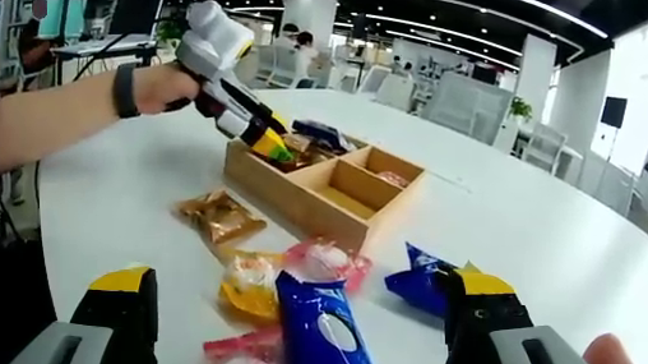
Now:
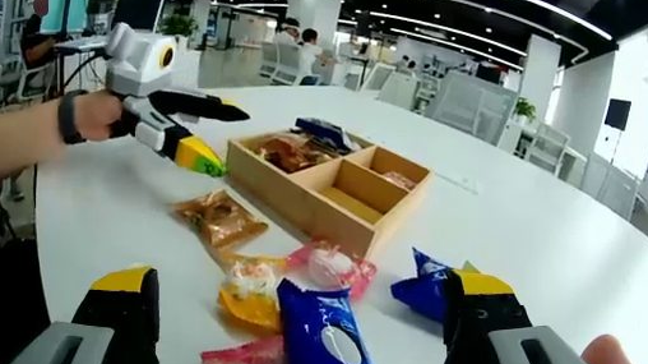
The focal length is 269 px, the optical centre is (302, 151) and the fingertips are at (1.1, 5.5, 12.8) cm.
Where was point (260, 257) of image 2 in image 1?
[259, 252]
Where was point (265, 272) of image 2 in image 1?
[264, 266]
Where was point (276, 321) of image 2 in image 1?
[275, 311]
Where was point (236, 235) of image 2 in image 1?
[236, 232]
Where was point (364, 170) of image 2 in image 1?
[359, 170]
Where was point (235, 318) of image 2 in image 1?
[236, 309]
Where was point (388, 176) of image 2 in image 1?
[382, 176]
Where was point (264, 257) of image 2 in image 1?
[263, 252]
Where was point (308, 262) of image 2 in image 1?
[305, 256]
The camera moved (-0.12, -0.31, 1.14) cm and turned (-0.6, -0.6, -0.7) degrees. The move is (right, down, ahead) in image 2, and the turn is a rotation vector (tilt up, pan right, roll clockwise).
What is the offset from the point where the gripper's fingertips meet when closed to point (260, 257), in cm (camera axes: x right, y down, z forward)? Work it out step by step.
Same point in image 1: (259, 252)
Lens distortion: small
Corrected for the turn = (259, 252) rotated by (0.6, 0.6, 0.7) degrees = (261, 248)
Disparity in y = 248 - 257 = -9 px, too small to triangulate
Depth by eye ≈ 20.0 cm
Right of the camera ≈ -3.3 cm
Down from the camera ≈ 8.4 cm
From the fingertips = (right, down, depth) - fingertips = (-3.3, 8.4, 20.0) - (1.1, 5.5, 12.8) = (-4.4, 2.9, 7.2) cm
Between the fingers? no
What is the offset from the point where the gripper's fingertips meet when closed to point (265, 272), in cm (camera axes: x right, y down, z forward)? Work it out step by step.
Same point in image 1: (264, 266)
Lens distortion: too large to triangulate
Depth by eye ≈ 17.9 cm
Right of the camera ≈ -2.6 cm
Down from the camera ≈ 8.8 cm
From the fingertips = (right, down, depth) - fingertips = (-2.6, 8.8, 17.9) - (1.1, 5.5, 12.8) = (-3.7, 3.3, 5.1) cm
Between the fingers? no
